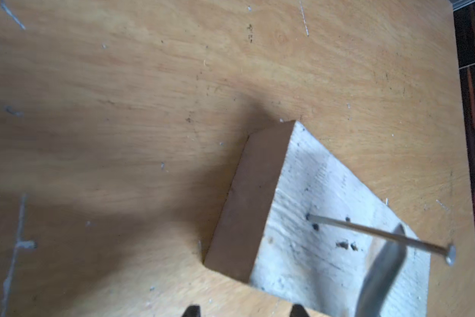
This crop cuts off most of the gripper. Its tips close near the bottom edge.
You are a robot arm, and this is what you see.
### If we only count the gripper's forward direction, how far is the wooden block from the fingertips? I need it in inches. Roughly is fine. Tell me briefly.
1 in along the approach axis.

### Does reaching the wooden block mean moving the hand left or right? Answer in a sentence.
For the wooden block, it's right.

